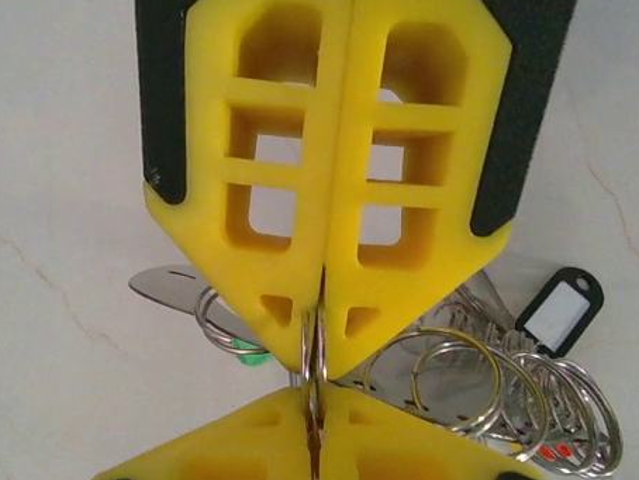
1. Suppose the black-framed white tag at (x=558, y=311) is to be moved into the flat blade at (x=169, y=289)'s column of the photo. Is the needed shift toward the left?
Yes
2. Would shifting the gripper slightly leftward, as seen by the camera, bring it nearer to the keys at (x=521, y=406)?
No
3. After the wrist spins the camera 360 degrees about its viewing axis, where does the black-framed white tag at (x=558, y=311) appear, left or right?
Right
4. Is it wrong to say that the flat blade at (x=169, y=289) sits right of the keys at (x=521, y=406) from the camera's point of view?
Yes
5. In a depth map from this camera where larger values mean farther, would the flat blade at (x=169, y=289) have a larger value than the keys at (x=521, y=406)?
Yes
